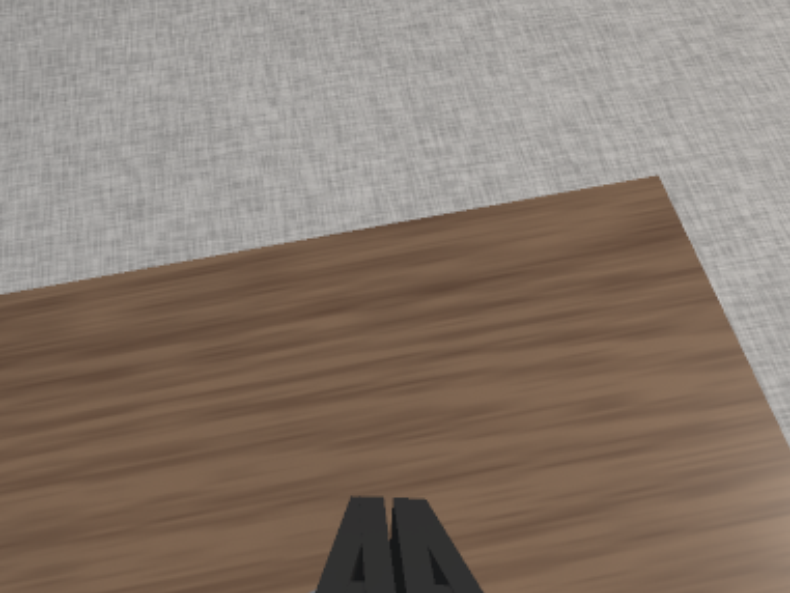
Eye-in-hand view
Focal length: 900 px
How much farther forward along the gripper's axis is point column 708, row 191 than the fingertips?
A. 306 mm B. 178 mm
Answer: A. 306 mm
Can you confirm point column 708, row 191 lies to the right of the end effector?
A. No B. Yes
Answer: B. Yes
